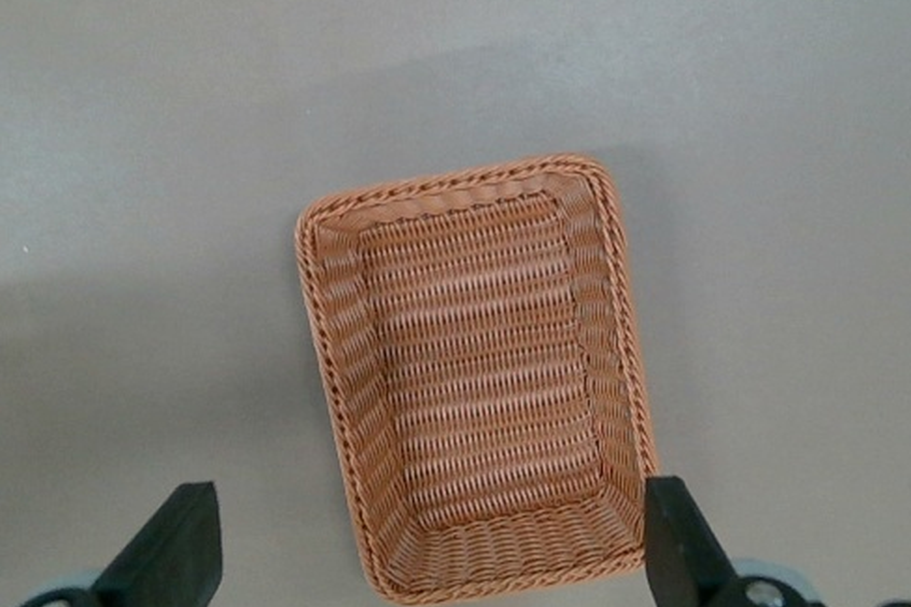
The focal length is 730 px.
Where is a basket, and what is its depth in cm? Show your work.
Position in the image: (469, 305)
Edges: (448, 174), (519, 588)
Size in the image = √((519 − 448)² + (588 − 174)²) = 420 px
Real size ≈ 33.3 cm
Depth = focal length × real size / size in the image = 730 × 33.3 / 420 = 57.9 cm
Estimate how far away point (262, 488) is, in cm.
63.1
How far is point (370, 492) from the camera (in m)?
0.59
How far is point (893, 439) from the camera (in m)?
0.62
